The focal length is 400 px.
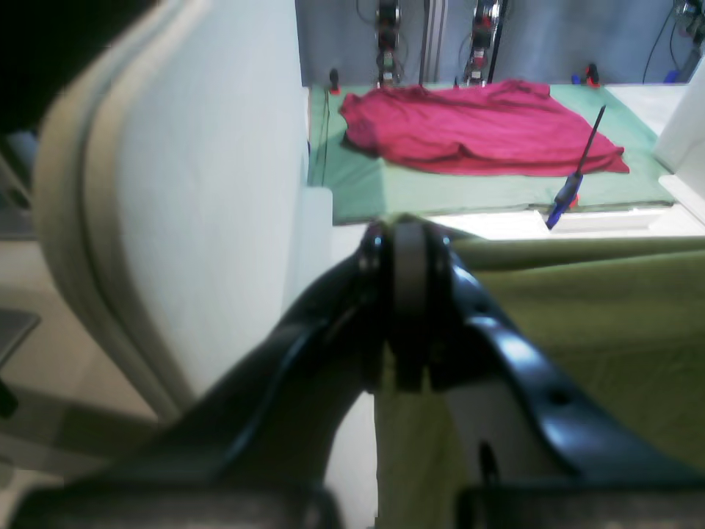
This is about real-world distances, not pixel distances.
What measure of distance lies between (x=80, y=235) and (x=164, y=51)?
0.309 ft

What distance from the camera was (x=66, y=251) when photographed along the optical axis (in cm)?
15.4

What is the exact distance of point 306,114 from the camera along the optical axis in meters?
1.153

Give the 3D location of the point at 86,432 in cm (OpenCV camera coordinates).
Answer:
(-36.1, 23.0, 58.6)

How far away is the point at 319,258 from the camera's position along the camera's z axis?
731 mm

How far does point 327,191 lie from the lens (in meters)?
0.874

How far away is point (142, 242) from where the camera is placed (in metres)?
0.168

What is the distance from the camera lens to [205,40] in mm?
240

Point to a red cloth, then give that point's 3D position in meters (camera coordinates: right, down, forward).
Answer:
[482, 128], at (0.331, -0.345, 0.986)

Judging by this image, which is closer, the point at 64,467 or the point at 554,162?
the point at 64,467

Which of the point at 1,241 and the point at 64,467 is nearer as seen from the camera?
the point at 64,467

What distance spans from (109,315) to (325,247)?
1.936ft

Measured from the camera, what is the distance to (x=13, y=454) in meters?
0.572

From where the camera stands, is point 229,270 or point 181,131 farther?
point 229,270

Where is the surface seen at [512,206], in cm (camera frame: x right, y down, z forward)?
(33.2, -12.1, 79.2)

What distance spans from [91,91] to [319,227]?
24.94 inches

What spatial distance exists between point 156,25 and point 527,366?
0.749 ft

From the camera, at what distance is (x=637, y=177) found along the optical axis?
0.814 metres
